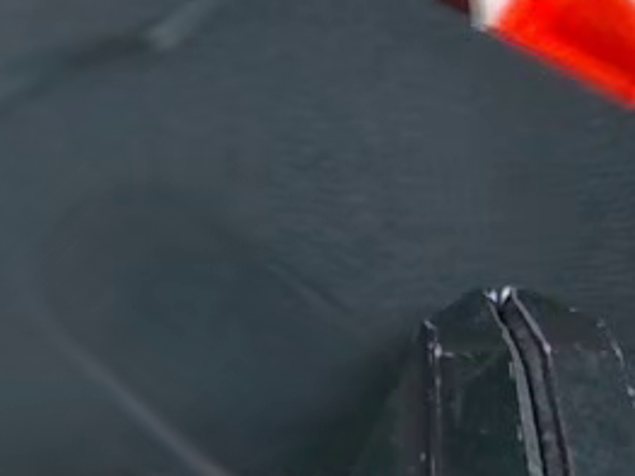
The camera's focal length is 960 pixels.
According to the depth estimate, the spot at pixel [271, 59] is 0.131 metres from the camera.
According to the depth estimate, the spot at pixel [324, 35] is 0.133 metres from the camera.
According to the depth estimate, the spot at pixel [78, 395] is 0.103 metres from the camera.
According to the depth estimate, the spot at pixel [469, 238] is 0.112 metres from the camera.
